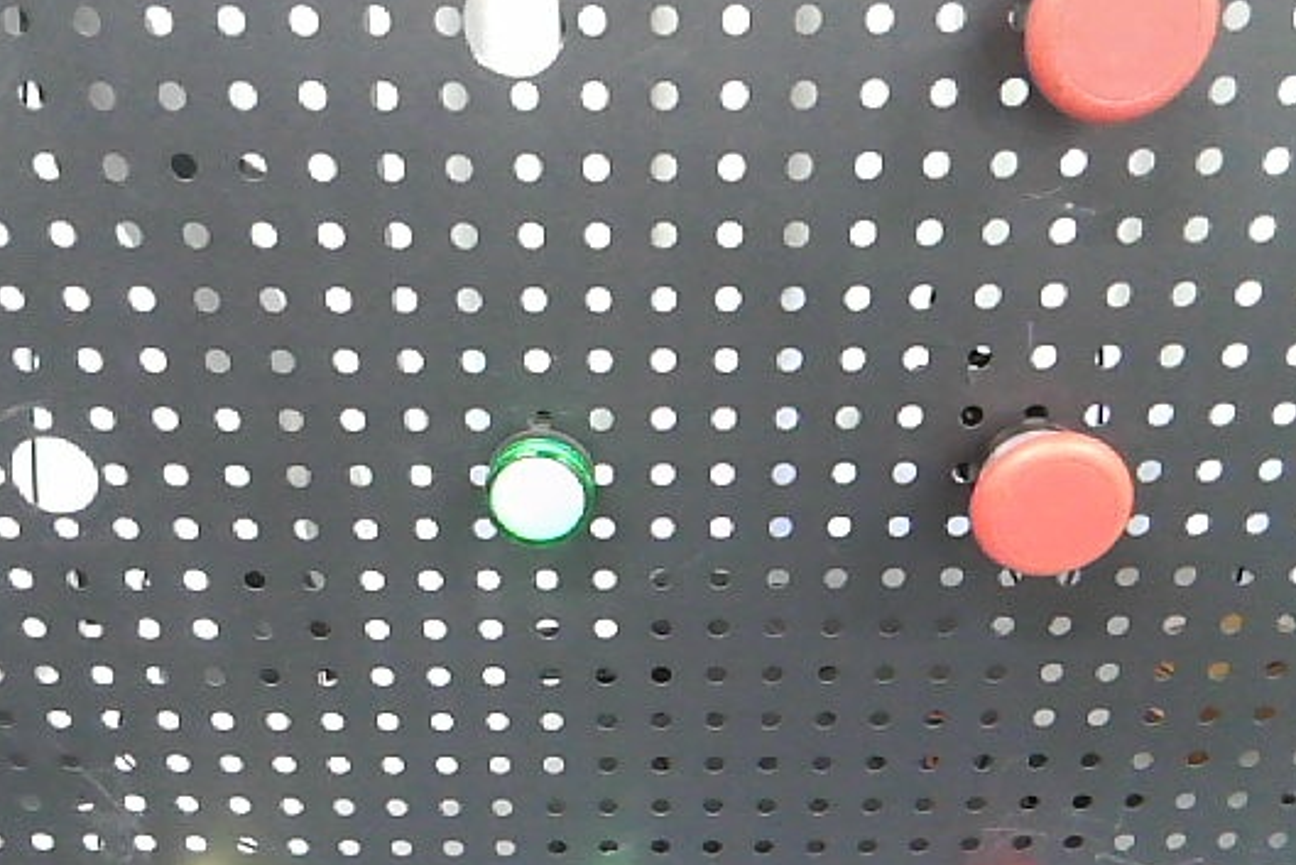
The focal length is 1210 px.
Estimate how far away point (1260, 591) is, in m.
0.333
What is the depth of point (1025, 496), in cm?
29.3
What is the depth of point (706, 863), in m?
0.373
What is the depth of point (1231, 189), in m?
0.285
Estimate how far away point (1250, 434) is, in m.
0.312
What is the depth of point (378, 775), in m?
0.358
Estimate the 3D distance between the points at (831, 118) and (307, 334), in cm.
13.6
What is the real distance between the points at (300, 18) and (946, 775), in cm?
26.7
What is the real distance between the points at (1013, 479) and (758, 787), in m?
0.126
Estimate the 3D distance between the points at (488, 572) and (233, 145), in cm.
12.4
